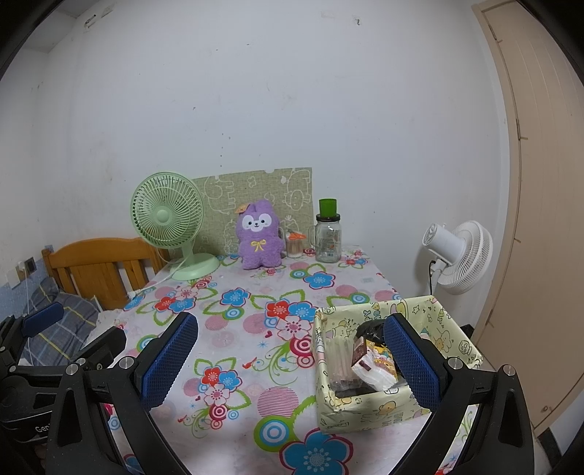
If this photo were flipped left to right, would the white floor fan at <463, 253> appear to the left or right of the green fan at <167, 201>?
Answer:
left
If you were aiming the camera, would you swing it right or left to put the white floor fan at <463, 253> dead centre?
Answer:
right
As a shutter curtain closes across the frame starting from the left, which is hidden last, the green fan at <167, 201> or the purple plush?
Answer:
the purple plush
